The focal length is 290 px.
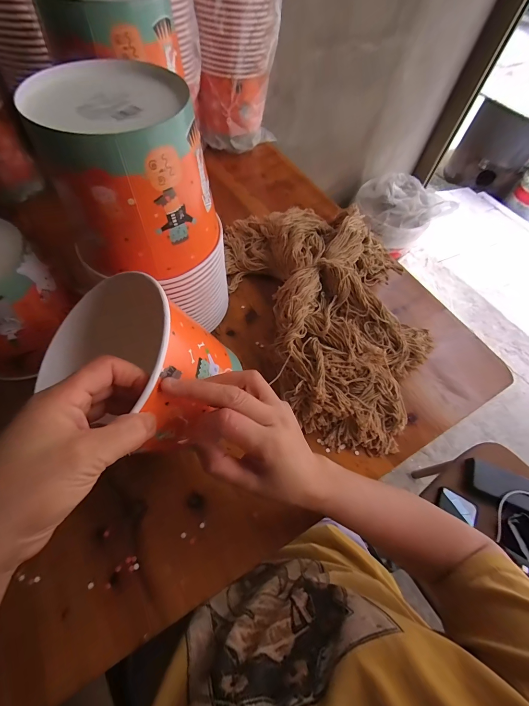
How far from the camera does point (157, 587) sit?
0.29m

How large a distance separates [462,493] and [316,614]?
54.1 centimetres

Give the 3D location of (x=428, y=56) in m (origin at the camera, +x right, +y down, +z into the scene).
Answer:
(0.530, -0.956, 0.949)

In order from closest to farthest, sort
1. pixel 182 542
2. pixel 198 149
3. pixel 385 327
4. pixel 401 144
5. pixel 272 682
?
pixel 272 682
pixel 198 149
pixel 182 542
pixel 385 327
pixel 401 144

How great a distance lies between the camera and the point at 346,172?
118.7cm

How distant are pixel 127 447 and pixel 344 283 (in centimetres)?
34.5

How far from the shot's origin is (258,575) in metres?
0.36

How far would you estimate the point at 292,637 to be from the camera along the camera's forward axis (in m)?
0.24

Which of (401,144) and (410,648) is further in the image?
(401,144)

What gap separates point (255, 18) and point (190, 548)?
83.3 cm

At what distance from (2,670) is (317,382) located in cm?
40.0

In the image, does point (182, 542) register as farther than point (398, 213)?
No

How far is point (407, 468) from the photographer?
1.04 metres

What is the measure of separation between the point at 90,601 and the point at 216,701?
0.16 metres

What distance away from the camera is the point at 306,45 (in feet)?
2.46

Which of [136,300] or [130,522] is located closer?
[136,300]

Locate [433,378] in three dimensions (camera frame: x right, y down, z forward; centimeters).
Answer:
(25.0, 3.7, 43.6)

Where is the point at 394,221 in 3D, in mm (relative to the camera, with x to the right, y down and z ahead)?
(476, -479, 1072)

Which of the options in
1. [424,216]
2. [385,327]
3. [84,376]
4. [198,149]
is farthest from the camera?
[424,216]

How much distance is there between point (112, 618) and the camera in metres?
0.28

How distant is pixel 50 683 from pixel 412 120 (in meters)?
1.66

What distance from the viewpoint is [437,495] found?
628 mm

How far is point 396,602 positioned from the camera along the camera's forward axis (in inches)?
13.53
